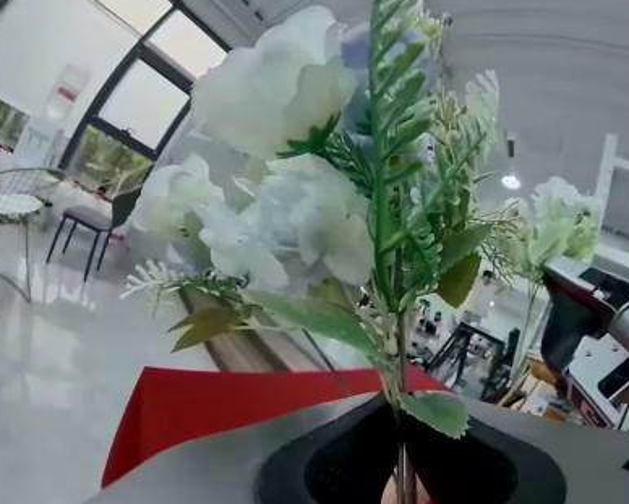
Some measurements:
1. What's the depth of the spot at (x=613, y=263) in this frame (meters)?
0.419 m or so.
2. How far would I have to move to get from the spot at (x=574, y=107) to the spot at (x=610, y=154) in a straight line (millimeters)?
Estimated: 1227 mm.
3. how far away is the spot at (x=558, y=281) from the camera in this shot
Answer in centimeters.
Somewhere near 16.1 cm.
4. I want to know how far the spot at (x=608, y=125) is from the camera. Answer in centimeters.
88.9 cm from the camera.
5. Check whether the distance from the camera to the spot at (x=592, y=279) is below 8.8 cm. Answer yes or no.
no
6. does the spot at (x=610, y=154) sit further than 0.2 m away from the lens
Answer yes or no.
yes
